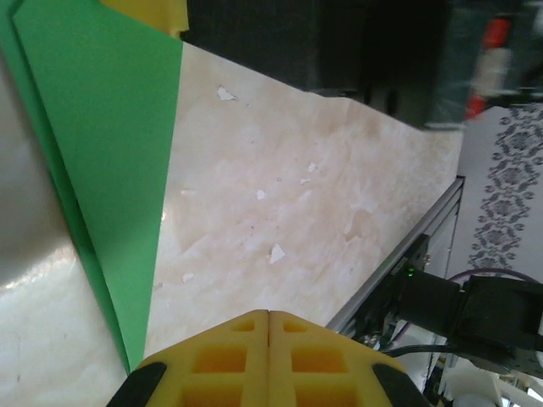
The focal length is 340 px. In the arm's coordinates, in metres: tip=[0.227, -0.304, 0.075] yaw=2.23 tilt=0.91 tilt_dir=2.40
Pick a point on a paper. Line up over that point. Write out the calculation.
Paper: pixel (104, 71)
Spot straight below the gripper: (148, 263)
Gap right in the image: about -0.008 m
Gap up in the image: about 0.068 m
Image right, in the arm's axes = (cos(yaw), sin(yaw)) = (cos(2.23), sin(2.23)) = (-0.612, 0.790)
Image up, in the arm's axes = (-sin(yaw), cos(yaw)) = (-0.790, -0.612)
Move = gap right * image right + gap up * image up = -0.008 * (-0.612, 0.790) + 0.068 * (-0.790, -0.612) = (-0.049, -0.048) m
Goal = tip + move = (0.227, -0.304) + (-0.049, -0.048) = (0.178, -0.352) m
Distance to move = sqrt((-0.049)^2 + (-0.048)^2) = 0.069 m
Already lined up (within 0.02 m)? 0.069 >= 0.02, so no
